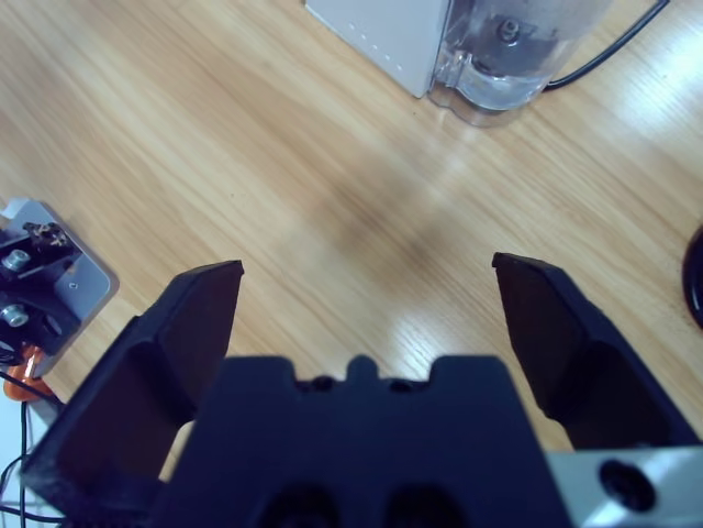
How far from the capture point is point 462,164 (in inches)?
9.99

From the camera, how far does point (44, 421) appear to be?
27.0 centimetres

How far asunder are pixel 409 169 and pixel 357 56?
0.336ft

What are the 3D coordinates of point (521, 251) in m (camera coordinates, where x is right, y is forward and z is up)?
(0.122, 0.249, 0.022)

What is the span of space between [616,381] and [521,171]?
22.1cm

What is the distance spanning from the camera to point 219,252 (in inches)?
10.36

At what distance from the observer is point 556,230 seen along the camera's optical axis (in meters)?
0.247

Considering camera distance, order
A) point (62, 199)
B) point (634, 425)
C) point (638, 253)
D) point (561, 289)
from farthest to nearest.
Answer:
point (62, 199) → point (638, 253) → point (561, 289) → point (634, 425)

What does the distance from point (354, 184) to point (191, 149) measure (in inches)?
5.43

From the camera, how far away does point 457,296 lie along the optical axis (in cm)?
25.0

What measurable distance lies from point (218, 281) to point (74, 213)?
0.883ft

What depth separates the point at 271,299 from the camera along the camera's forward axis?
0.850 feet

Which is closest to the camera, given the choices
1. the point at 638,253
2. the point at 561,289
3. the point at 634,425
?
the point at 634,425

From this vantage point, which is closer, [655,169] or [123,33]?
[655,169]

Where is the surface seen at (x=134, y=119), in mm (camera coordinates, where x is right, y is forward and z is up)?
(-190, 272, 135)

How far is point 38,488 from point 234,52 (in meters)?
0.318

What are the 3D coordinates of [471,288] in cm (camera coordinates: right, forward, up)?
(8.5, 25.0, -0.7)

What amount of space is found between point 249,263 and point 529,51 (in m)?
0.229

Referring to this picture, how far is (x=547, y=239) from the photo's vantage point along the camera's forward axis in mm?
247

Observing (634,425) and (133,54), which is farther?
(133,54)

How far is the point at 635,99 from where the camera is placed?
0.247m

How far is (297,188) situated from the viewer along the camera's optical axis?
0.857 ft

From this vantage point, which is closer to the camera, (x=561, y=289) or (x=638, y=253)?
(x=561, y=289)
